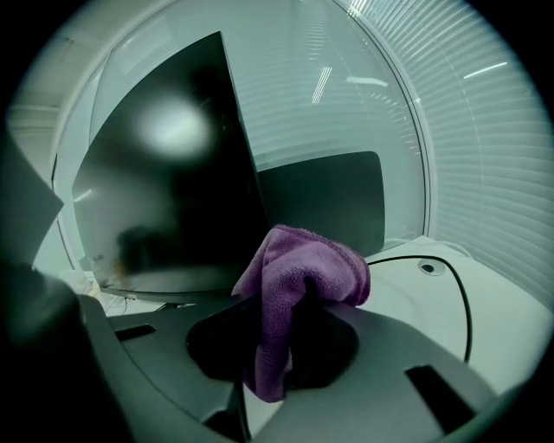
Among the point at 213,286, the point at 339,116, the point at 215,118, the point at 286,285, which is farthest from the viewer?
the point at 339,116

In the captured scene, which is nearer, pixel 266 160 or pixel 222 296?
pixel 222 296

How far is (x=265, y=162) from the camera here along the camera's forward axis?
0.283 meters

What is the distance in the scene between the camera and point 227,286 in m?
0.152

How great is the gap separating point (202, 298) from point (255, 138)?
328mm

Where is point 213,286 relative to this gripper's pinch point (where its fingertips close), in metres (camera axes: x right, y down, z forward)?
(-0.077, 0.032, 0.047)

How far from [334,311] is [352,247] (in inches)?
10.58

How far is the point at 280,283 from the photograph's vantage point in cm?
8.2

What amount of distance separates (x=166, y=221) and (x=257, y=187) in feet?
0.394

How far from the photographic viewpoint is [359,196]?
0.260 metres

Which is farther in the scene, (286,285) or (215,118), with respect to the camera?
(215,118)

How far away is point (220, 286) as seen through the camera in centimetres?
15.3

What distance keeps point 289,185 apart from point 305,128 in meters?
0.151

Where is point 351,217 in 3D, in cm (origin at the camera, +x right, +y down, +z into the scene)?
(16.4, -1.1, 27.0)

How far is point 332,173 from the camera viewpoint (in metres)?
0.249

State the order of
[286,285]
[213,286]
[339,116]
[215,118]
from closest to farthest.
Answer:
1. [286,285]
2. [215,118]
3. [213,286]
4. [339,116]

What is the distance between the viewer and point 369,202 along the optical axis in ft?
0.859

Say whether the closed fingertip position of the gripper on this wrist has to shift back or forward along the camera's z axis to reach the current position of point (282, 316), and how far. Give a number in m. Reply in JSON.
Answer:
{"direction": "back", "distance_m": 0.028}

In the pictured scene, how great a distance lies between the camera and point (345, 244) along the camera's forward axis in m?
0.283

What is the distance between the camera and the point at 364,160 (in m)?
0.242

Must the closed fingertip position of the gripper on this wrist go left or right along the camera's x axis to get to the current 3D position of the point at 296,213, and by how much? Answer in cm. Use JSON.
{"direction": "right", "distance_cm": 4.6}

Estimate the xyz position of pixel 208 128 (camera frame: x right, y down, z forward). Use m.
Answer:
(-0.070, -0.095, 0.106)

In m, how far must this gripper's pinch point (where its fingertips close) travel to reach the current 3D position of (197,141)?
0.155

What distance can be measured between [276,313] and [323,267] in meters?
0.045

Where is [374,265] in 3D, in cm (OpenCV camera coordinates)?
(24.3, 10.7, 27.7)

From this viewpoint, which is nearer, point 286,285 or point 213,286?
point 286,285

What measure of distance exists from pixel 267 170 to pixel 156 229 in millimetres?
211
